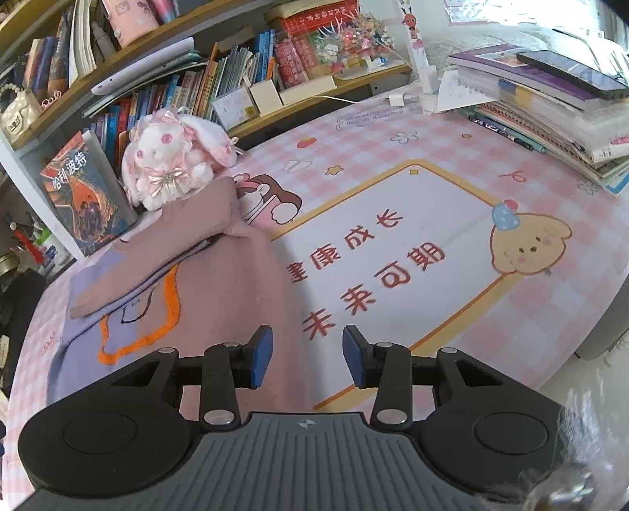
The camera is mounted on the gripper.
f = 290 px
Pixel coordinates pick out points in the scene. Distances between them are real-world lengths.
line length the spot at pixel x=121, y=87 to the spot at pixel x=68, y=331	0.471 metres.
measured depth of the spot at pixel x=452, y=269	0.218 metres.
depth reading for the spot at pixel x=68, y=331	0.334 metres.
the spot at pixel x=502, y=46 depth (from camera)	0.286 metres.
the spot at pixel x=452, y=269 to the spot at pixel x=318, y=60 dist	0.584 metres.
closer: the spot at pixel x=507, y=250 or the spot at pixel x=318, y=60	The spot at pixel x=507, y=250.
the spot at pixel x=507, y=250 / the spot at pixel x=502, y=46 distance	0.367 metres.
